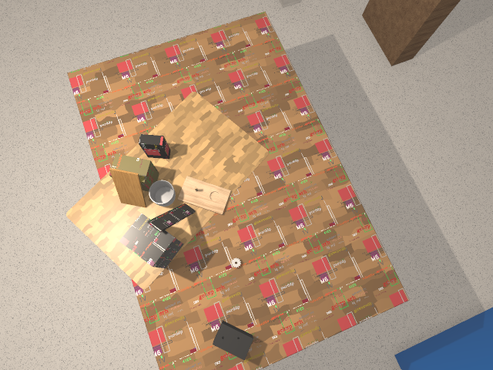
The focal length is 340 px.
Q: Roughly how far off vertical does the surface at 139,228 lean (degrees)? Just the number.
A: 90
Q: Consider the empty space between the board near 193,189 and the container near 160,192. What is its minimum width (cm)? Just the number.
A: 0.7
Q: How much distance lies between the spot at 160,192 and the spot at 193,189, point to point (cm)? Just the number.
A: 9.9
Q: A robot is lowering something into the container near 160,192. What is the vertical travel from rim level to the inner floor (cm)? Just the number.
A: 5.3
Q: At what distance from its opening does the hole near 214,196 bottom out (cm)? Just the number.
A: 0.5
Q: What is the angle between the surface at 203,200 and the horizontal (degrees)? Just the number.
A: 0
